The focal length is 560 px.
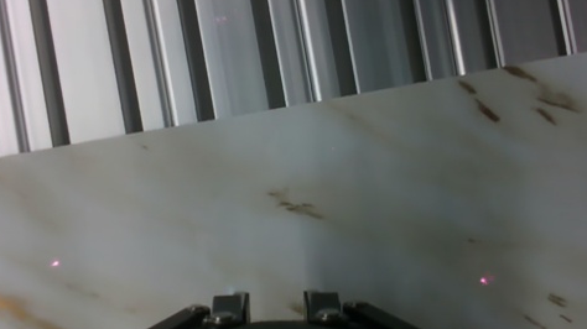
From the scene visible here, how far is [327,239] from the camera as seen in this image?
1.003 ft

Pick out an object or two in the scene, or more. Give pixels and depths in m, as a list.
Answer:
- marbled board (383,214): 0.306 m

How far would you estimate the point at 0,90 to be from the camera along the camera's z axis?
0.998 ft

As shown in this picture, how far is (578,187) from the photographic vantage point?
0.307m

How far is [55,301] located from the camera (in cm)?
30.3

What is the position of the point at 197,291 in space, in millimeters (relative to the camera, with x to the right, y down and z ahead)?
(-52, 69, 305)

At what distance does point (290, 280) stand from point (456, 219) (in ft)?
0.314

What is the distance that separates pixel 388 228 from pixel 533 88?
0.110 m

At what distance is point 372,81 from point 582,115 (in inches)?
4.54

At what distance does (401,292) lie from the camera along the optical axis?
0.306 meters

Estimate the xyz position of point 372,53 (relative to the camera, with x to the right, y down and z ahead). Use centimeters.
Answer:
(4.3, -6.1, 30.7)

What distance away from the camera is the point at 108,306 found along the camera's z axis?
11.95 inches

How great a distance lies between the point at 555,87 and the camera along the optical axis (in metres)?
0.307

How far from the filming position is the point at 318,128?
305 mm

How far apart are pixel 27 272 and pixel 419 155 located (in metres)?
0.221
